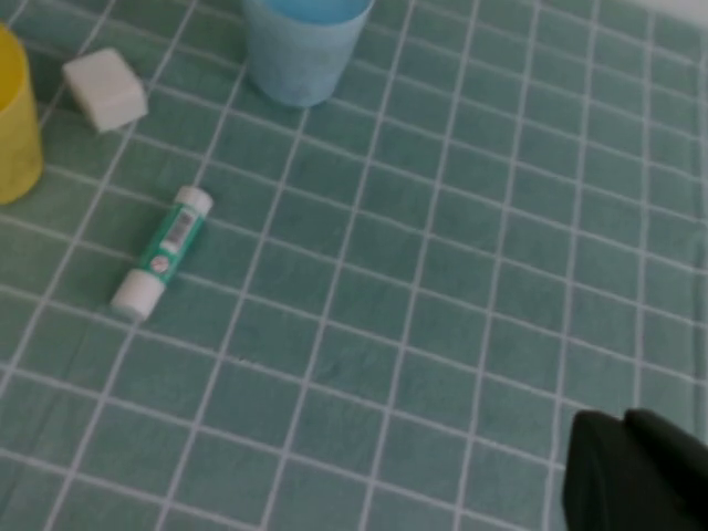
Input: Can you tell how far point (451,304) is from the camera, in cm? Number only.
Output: 44.9
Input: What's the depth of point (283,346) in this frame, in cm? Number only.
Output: 41.6
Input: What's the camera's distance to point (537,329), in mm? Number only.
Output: 454
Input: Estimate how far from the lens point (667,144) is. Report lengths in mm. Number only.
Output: 549
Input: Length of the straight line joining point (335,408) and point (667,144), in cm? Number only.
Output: 35.8
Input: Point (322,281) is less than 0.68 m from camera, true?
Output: Yep.
